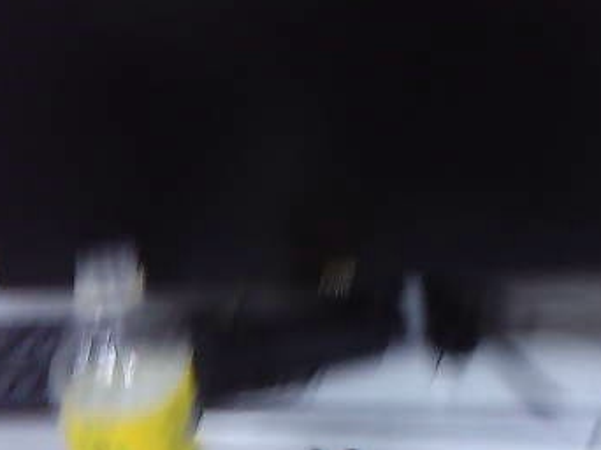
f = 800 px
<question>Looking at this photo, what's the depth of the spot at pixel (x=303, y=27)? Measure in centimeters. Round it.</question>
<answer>52 centimeters</answer>
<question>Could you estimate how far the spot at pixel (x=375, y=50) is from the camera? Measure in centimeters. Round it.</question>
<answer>51 centimeters</answer>
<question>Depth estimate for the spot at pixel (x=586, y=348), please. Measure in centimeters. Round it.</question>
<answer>60 centimeters</answer>
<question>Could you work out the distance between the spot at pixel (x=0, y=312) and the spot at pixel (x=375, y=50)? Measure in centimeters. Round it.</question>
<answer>46 centimeters</answer>
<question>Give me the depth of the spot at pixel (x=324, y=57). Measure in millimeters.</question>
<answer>521 millimeters</answer>
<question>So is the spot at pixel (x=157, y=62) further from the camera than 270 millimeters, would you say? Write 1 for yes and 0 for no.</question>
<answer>1</answer>
